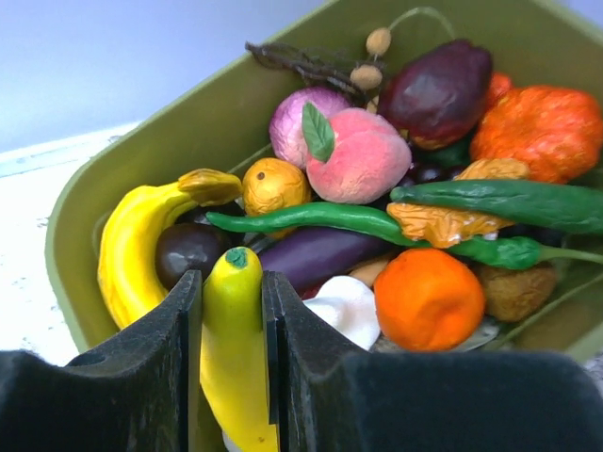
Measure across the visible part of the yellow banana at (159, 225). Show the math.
Real span ≈ 11.8 cm
Edge pixels: (104, 300), (201, 170)
Span in pixels = √((201 − 104)² + (300 − 170)²) = 162 px
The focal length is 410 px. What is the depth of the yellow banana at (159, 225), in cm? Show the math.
Distance from the camera = focal length × real span ÷ span in pixels = 410 × 11.8 ÷ 162 = 29.9 cm
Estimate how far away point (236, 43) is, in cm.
44.3
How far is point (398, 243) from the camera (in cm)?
29.9
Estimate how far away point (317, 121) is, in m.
0.297
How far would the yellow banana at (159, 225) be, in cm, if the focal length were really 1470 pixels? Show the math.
Distance from the camera = focal length × real span ÷ span in pixels = 1470 × 11.8 ÷ 162 = 107.1 cm
